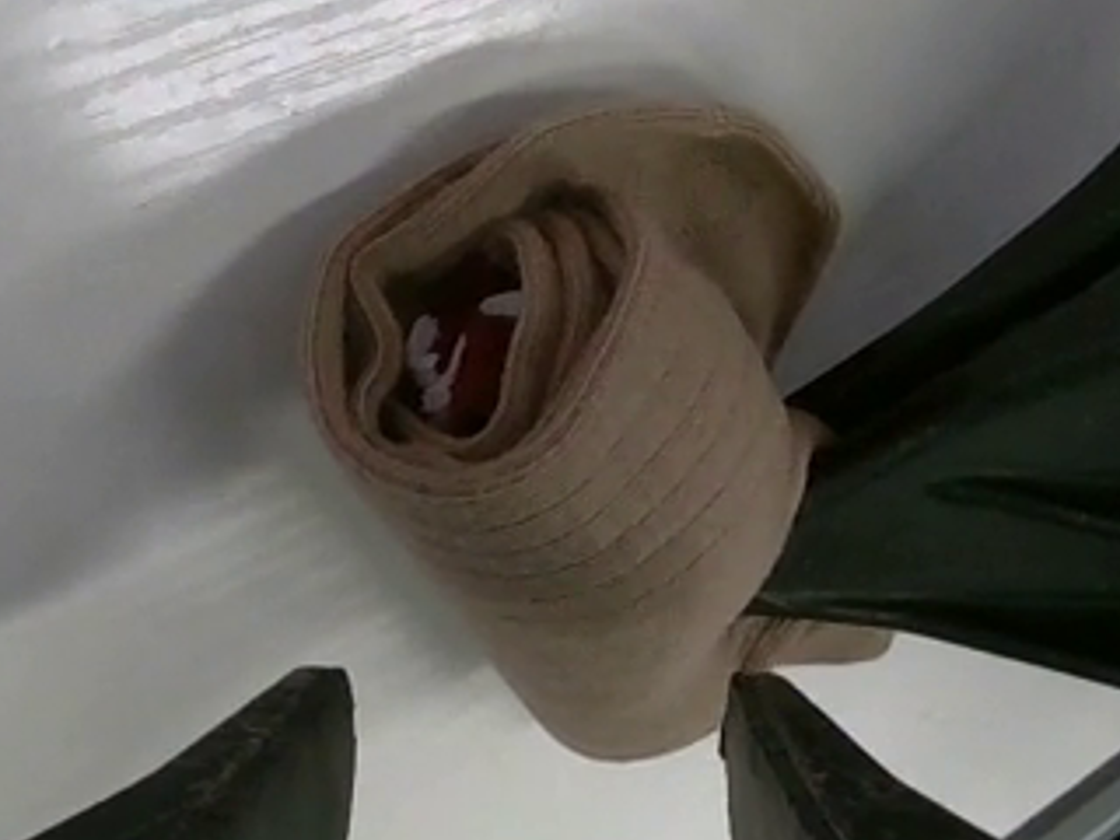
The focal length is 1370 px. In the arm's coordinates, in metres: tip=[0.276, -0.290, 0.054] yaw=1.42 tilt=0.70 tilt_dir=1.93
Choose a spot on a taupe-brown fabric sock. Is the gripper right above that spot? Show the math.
Taupe-brown fabric sock: at (607, 523)
Going straight down, the gripper lands at: (430, 594)
Gap right in the picture ≈ 0.014 m
Gap up in the picture ≈ 0.012 m
Picture right, in the arm's axes = (cos(yaw), sin(yaw)) = (cos(1.42), sin(1.42)) = (0.150, 0.989)
Picture up, in the arm's axes = (-sin(yaw), cos(yaw)) = (-0.989, 0.150)
Move = gap right × picture right + gap up × picture up = 0.014 × (0.150, 0.989) + 0.012 × (-0.989, 0.150) = (-0.010, 0.016) m
Goal = tip + move = (0.276, -0.290) + (-0.010, 0.016) = (0.266, -0.274) m
Distance to move = √((-0.010)² + 0.016²) = 0.019 m
Lined up (within 0.02 m)? 0.019 < 0.02, so yes
